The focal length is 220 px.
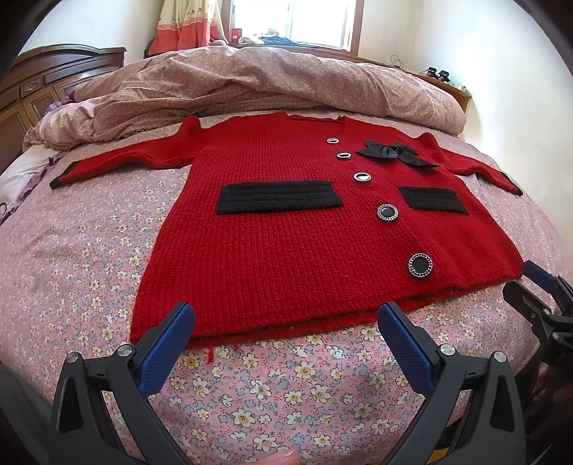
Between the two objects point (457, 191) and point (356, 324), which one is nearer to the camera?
point (356, 324)

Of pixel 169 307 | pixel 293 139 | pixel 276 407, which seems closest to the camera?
pixel 276 407

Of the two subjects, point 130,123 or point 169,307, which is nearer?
point 169,307

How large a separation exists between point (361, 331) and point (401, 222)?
12.1cm

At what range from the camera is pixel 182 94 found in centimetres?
38.3

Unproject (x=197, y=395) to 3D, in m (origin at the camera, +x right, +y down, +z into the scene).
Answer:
(-0.049, 0.088, 0.086)

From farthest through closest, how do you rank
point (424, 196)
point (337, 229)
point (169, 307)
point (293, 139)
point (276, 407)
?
point (293, 139)
point (424, 196)
point (337, 229)
point (169, 307)
point (276, 407)

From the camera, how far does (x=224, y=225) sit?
0.569 ft

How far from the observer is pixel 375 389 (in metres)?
0.095

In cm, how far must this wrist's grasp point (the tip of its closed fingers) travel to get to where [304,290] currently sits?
1.4

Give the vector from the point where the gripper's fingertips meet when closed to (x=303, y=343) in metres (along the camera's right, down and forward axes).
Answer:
(0.010, 0.030, -0.013)

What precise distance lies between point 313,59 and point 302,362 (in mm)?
605

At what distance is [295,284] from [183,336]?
7.8 centimetres

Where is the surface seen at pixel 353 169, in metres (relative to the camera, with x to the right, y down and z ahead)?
(0.088, -0.090, 0.267)

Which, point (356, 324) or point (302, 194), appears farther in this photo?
point (302, 194)

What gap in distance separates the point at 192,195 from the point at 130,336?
145 millimetres

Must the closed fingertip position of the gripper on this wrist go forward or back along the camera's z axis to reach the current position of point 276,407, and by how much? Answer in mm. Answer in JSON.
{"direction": "back", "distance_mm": 42}

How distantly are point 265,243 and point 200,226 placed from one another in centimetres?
5.8

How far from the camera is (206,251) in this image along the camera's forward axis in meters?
0.152

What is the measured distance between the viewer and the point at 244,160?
26.3 centimetres

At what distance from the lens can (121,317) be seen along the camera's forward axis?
0.109 metres

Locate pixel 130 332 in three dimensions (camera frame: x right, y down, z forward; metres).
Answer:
(-0.101, 0.062, 0.101)

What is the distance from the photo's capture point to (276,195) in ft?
0.670

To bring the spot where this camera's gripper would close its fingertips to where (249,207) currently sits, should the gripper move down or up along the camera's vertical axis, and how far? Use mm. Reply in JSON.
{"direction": "up", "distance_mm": 60}

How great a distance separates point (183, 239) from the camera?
0.158 metres

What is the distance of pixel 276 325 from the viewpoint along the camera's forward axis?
0.397ft

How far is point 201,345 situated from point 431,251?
196mm
